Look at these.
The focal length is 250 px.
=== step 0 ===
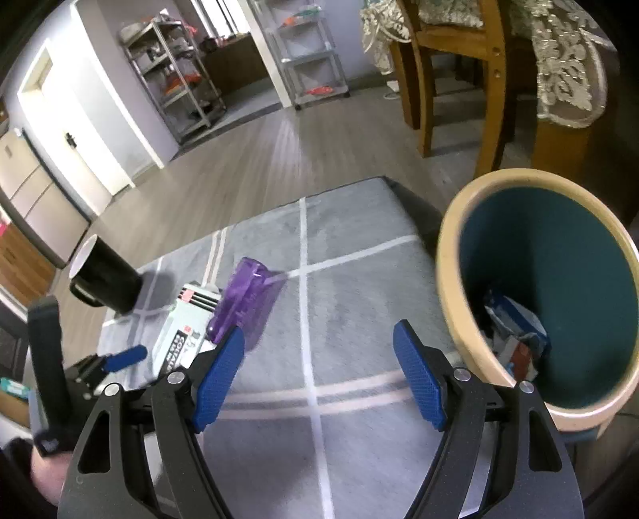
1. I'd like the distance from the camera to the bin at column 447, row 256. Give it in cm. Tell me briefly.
Estimated at 16.5 cm.
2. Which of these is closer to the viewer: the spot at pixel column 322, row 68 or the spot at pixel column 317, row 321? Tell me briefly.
The spot at pixel column 317, row 321, I think.
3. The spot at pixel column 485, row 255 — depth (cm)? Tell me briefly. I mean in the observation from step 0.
26.3 cm.
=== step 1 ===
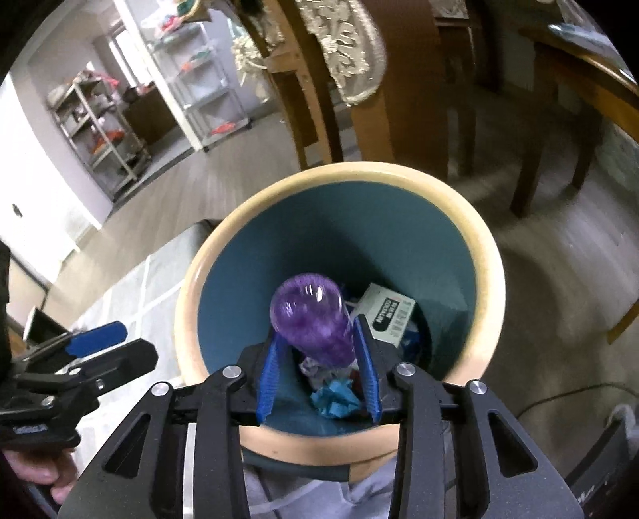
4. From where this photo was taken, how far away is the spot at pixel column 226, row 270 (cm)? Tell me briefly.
Around 23.9 cm.
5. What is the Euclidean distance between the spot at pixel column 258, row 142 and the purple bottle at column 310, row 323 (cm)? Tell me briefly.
119.8 cm or so.
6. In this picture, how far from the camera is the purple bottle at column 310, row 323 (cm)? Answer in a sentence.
That's 9.6 cm.
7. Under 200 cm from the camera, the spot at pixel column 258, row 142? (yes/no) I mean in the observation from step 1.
yes
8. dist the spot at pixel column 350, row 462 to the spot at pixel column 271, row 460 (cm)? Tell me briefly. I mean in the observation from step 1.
Approximately 4.5 cm.
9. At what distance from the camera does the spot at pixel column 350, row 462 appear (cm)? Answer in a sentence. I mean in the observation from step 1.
That's 9.2 cm.
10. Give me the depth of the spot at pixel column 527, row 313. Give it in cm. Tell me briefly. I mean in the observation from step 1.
Roughly 31.4 cm from the viewpoint.
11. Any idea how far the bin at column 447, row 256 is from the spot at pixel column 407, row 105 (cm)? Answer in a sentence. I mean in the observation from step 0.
It comes to 84.6 cm.
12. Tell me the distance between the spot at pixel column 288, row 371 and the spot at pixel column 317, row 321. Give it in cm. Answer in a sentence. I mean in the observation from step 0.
It comes to 4.9 cm.
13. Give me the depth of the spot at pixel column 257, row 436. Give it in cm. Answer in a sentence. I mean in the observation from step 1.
The depth is 11.1 cm.
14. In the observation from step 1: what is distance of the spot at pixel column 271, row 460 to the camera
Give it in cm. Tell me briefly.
Depth: 10.3 cm.
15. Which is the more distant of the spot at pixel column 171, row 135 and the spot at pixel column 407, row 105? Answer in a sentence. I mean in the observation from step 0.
The spot at pixel column 171, row 135 is the farther one.
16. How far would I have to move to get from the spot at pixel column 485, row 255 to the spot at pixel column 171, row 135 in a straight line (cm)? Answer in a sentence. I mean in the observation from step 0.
It comes to 240.4 cm.
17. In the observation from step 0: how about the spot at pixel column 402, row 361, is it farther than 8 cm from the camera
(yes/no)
yes
